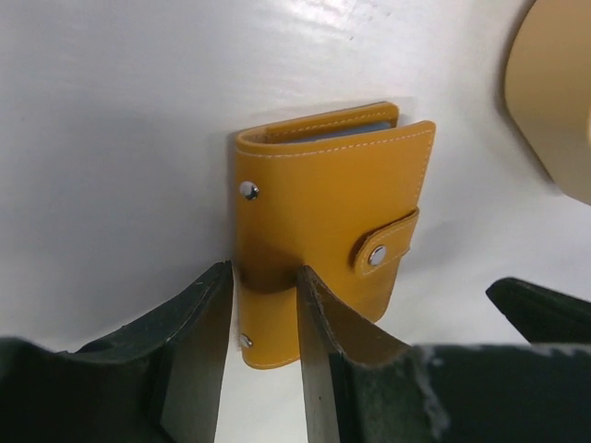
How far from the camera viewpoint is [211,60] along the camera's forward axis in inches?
4.41

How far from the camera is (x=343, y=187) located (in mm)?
141

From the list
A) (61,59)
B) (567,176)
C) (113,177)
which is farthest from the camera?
(567,176)

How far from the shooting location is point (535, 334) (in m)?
0.173

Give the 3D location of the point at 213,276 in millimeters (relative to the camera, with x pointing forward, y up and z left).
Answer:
(122, -17, 25)

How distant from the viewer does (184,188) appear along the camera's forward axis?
0.127 meters

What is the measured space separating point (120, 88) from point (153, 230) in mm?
46

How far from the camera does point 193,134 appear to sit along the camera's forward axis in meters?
0.120

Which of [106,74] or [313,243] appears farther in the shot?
[313,243]

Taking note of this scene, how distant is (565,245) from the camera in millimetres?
368

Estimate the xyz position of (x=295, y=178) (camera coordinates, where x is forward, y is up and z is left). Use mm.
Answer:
(129, 14, 0)

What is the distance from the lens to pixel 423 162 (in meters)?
0.160

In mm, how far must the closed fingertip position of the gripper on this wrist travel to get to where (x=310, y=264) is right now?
17

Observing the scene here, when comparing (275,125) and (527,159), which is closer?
(275,125)

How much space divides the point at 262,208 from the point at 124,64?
58 millimetres

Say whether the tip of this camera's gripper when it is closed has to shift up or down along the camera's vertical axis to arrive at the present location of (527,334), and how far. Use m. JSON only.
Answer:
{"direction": "down", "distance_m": 0.031}

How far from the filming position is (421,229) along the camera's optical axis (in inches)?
8.59

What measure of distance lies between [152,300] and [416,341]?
0.693ft

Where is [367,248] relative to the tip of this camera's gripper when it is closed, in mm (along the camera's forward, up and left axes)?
(10, 8, -39)

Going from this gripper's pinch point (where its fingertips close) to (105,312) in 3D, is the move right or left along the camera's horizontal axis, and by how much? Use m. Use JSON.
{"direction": "left", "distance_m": 0.053}

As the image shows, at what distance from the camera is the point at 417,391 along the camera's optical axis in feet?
0.105

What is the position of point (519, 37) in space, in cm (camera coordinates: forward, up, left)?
(17.5, 7.9, -9.5)

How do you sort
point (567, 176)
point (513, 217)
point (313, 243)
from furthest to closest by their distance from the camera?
point (513, 217)
point (567, 176)
point (313, 243)

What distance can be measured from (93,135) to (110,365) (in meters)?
0.080

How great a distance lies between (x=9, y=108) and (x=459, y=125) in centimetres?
17.6

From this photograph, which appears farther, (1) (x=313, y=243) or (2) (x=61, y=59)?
(1) (x=313, y=243)

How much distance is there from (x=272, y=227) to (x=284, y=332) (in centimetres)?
5.4
